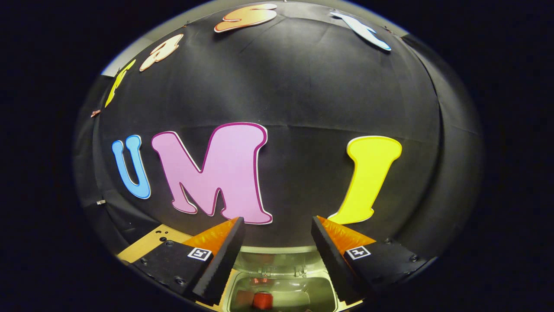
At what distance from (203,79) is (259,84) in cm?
14.3

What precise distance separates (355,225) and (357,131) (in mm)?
331

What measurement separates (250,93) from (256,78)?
41 mm

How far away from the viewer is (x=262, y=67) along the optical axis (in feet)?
0.74

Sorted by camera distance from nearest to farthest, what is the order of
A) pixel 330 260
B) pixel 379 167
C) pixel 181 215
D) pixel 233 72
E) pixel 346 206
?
pixel 330 260
pixel 233 72
pixel 379 167
pixel 346 206
pixel 181 215

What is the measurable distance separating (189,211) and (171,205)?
0.09 metres

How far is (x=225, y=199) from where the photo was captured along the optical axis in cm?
33.1

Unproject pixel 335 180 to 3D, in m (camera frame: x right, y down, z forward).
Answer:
(0.131, 0.049, 0.288)

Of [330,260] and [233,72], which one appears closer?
[330,260]

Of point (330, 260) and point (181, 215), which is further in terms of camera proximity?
point (181, 215)

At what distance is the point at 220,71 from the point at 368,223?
25.14 inches

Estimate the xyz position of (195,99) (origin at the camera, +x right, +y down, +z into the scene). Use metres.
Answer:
(-0.189, -0.162, 0.252)

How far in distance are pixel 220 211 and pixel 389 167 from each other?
470 mm

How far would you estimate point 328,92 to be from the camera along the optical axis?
0.23m

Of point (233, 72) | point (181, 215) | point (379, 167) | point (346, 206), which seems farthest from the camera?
point (181, 215)

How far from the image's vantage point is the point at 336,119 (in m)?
0.25

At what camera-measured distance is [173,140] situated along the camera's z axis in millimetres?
281

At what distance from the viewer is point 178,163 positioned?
302 mm

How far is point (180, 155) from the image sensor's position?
294 mm

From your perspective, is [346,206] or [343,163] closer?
[343,163]

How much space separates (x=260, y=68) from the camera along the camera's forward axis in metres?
0.23

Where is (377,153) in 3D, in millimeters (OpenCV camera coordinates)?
(226, -19, 250)

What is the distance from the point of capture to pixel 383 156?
25.0cm
